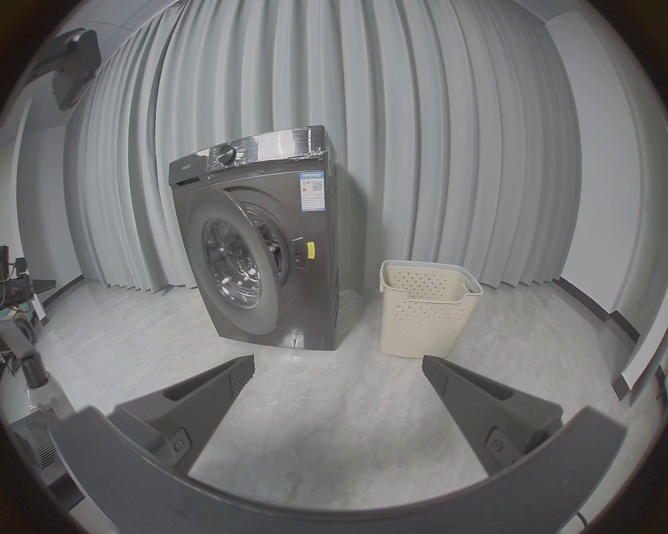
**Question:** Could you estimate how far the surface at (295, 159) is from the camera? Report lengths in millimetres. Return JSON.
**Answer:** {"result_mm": 443}

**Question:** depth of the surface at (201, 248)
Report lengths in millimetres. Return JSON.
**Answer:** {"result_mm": 556}

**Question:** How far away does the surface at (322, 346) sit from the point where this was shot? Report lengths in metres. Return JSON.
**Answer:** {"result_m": 0.739}

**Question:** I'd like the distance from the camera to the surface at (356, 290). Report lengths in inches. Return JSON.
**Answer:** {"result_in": 46.4}

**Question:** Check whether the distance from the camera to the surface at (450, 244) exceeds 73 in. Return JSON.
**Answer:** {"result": false}

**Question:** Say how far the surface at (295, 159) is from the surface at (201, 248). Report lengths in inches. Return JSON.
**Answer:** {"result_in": 17.5}

